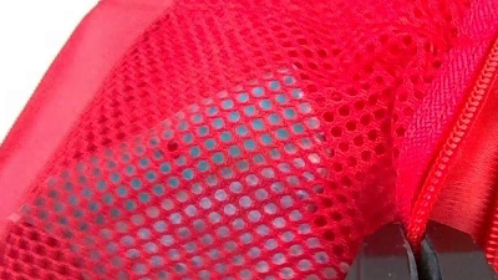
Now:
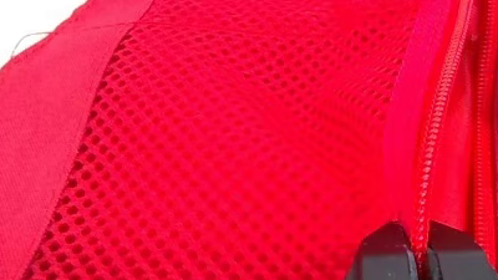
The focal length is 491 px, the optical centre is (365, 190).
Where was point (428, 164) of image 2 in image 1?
moved
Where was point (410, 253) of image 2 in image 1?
on the gripper
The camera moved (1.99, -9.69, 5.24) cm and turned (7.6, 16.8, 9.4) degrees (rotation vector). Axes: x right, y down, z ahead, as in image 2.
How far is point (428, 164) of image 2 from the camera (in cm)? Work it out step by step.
In image 1: it moved, so can't triangulate
Depth by eye ≈ 9.3 cm
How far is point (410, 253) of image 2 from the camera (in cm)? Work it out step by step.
In image 1: it moves with the camera, so can't triangulate
Depth by eye ≈ 7.7 cm
